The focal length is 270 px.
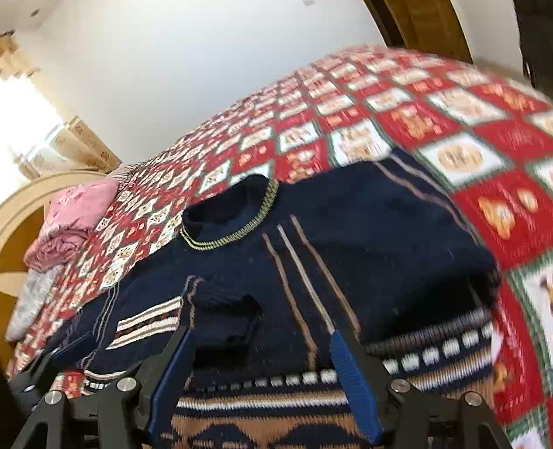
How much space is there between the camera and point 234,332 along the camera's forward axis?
0.213 metres

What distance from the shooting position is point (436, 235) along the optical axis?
0.188m

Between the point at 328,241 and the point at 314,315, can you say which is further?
the point at 328,241

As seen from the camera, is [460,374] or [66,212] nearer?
[460,374]

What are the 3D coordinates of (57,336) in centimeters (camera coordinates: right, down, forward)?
(-52.3, 24.9, 43.7)

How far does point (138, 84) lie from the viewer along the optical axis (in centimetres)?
171.7

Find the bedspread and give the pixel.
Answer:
[521,166]

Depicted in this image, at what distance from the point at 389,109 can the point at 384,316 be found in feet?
1.286

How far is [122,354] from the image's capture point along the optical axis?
0.904 ft

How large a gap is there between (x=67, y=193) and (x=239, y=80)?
1466 millimetres

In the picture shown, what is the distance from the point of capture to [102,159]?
66.45 inches

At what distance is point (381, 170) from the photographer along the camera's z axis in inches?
11.52

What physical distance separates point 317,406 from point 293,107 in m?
0.700

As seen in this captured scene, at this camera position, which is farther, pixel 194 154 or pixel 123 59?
pixel 123 59

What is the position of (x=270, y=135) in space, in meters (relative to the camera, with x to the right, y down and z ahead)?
(-0.012, -0.205, 0.595)

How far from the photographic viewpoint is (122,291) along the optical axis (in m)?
0.400

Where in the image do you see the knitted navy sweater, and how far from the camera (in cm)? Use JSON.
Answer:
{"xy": [346, 241], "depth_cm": 23.7}

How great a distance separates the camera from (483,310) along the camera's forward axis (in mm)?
132

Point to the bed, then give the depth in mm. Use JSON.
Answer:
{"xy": [477, 158], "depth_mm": 232}

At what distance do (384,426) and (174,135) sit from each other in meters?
2.253
